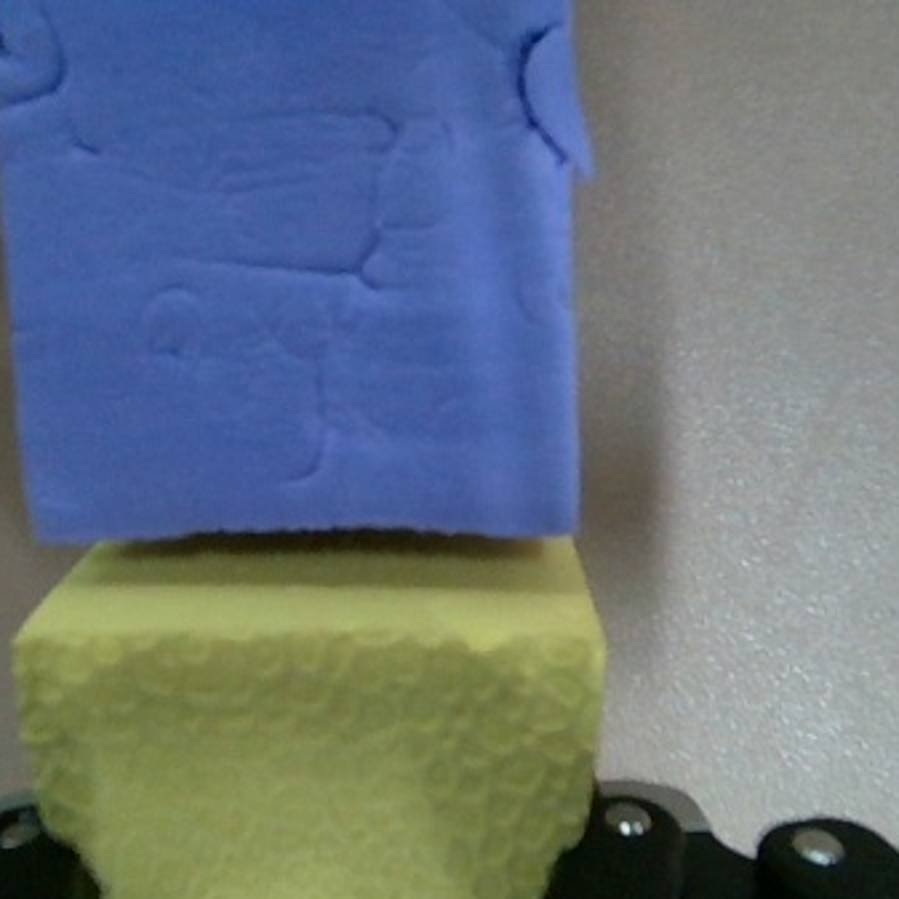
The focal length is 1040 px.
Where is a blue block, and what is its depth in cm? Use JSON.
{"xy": [292, 161], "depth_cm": 10.4}
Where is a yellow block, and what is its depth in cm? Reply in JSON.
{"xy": [316, 748], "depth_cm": 10.3}
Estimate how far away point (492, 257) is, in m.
0.10
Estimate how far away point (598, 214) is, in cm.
15.6
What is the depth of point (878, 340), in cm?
15.4
